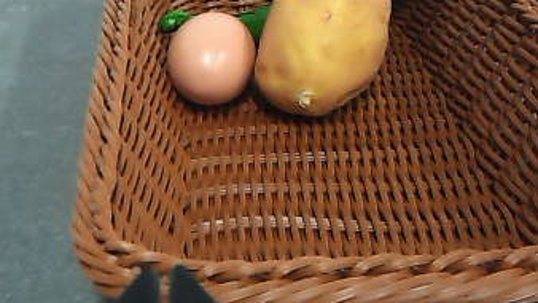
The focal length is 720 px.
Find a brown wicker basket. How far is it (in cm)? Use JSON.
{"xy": [473, 204], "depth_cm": 29.5}
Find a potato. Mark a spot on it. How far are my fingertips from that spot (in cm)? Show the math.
Where the fingertips would meet: at (170, 287), depth ≈ 12.3 cm
Potato: at (328, 26), depth ≈ 31.2 cm
Ahead = object depth - fingertip depth = 31.2 - 12.3 = 18.9 cm
Right of the fingertips ≈ 7.0 cm
Down from the fingertips ≈ -6.7 cm
Straight-line distance = √(ahead² + right² + down²) = √(18.9² + 7.0² + (-6.7)²) = 21.2 cm
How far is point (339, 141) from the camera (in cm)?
33.6
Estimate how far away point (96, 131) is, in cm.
26.1
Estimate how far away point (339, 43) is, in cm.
31.1
